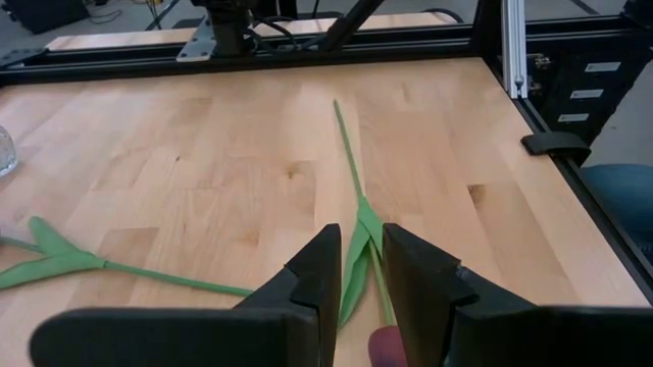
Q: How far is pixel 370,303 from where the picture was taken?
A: 23.6 centimetres
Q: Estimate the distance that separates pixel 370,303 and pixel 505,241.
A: 12.1 centimetres
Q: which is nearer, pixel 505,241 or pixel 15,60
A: Pixel 505,241
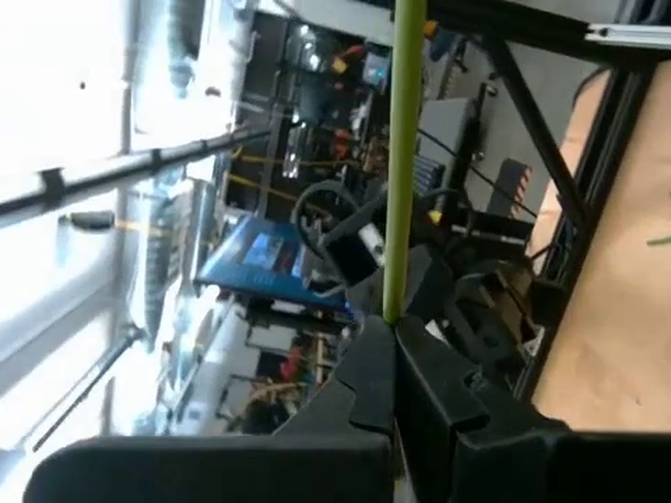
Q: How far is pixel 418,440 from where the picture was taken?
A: 7.5 centimetres
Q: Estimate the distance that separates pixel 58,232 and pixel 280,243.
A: 267.8 centimetres
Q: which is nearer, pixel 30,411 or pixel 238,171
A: Pixel 30,411
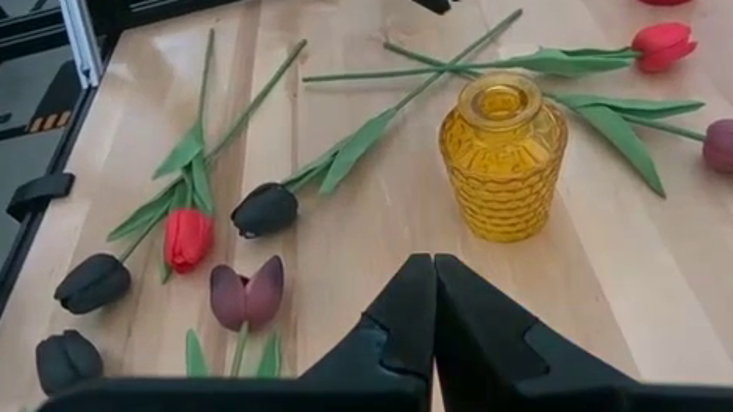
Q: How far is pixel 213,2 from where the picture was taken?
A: 60.4 centimetres
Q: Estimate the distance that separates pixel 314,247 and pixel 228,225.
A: 7.6 centimetres
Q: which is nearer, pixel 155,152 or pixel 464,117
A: Pixel 464,117
